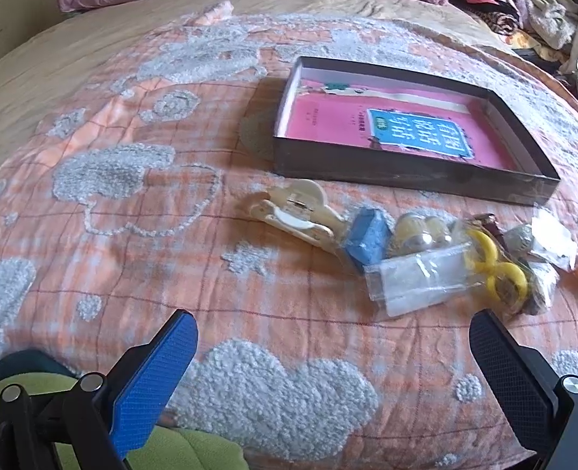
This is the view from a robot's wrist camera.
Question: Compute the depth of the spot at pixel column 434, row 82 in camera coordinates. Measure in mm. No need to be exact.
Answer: approximately 419 mm

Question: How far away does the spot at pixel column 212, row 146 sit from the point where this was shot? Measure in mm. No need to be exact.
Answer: approximately 331 mm

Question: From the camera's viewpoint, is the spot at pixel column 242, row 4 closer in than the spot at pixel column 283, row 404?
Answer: no

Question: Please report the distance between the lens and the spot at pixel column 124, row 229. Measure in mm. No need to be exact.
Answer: approximately 263 mm

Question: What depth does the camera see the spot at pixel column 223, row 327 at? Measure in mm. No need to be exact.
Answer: approximately 216 mm

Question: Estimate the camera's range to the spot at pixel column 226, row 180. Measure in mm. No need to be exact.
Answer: approximately 286 mm

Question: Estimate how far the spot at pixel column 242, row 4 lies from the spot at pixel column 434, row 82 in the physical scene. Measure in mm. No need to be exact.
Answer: approximately 791 mm

